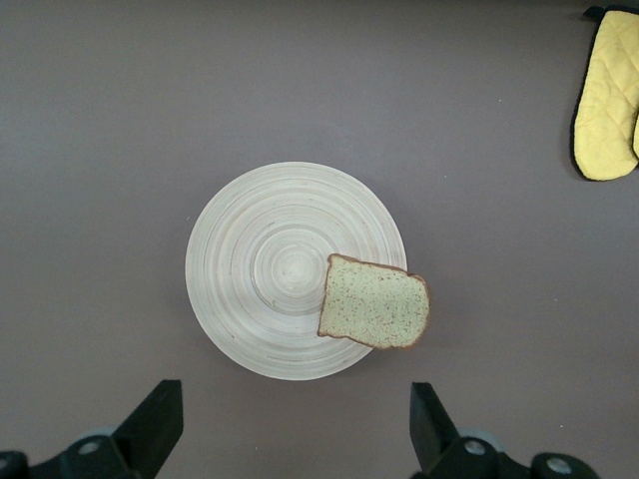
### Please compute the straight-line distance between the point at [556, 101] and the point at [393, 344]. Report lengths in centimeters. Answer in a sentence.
Between the point at [556, 101] and the point at [393, 344], the distance is 41.0 cm.

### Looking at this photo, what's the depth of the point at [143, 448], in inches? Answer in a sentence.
The point at [143, 448] sits 4.7 in from the camera.

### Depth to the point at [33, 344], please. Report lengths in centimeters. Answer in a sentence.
The z-distance from the camera to the point at [33, 344] is 57.3 cm.

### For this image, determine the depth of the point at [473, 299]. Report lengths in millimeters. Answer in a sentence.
The estimated depth of the point at [473, 299] from the camera is 562 mm.

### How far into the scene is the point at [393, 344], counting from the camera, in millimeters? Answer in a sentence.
The z-distance from the camera to the point at [393, 344] is 505 mm.

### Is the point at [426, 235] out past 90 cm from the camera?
No.

